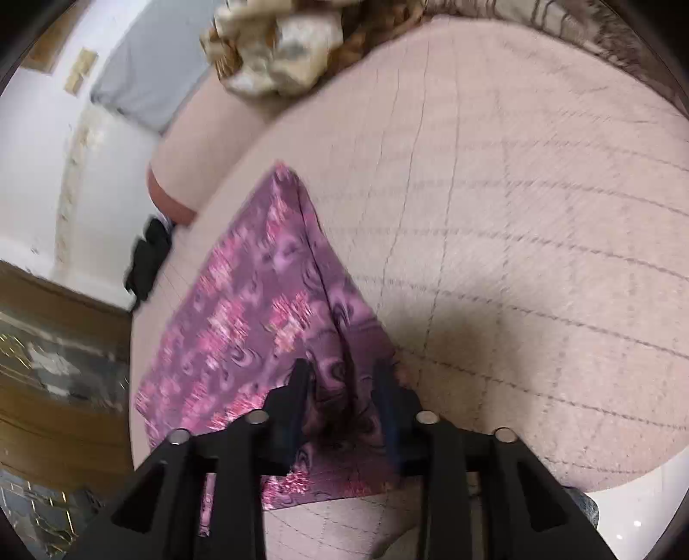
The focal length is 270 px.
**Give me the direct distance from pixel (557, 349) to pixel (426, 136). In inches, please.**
I get 5.4 inches.

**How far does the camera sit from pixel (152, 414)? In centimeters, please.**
Roughly 30.0 centimeters.

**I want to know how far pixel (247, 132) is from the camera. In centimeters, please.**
Somewhere near 49.9 centimeters.

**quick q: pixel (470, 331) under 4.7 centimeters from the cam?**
no

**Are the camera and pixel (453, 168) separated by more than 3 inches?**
yes

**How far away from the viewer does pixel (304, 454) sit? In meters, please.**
0.125 meters, roughly.

